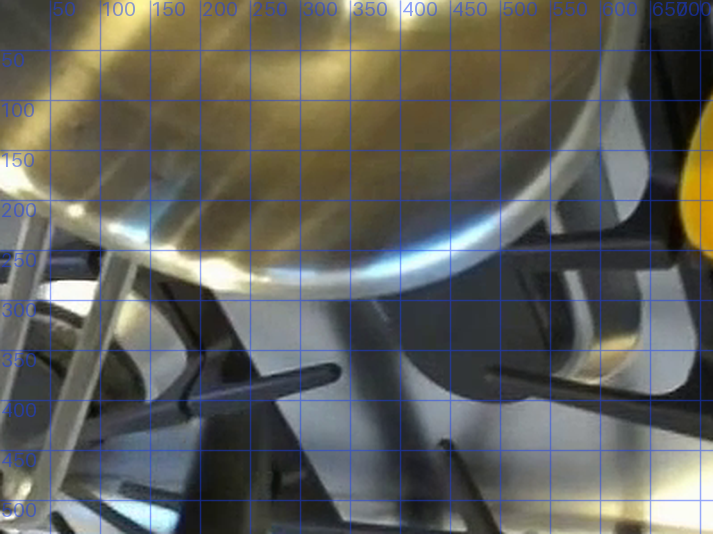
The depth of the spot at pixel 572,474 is 513 millimeters.
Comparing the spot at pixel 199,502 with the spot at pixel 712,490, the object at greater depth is the spot at pixel 712,490.
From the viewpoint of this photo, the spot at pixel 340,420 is 549 millimeters away.
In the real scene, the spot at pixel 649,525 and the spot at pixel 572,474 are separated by 37 millimeters, point to point.
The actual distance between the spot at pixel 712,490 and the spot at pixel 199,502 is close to 385 millimeters.
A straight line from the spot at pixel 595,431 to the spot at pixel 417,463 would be 89 millimeters long.
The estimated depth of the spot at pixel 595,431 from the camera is 490 millimeters.
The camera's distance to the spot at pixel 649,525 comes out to 514 millimeters.
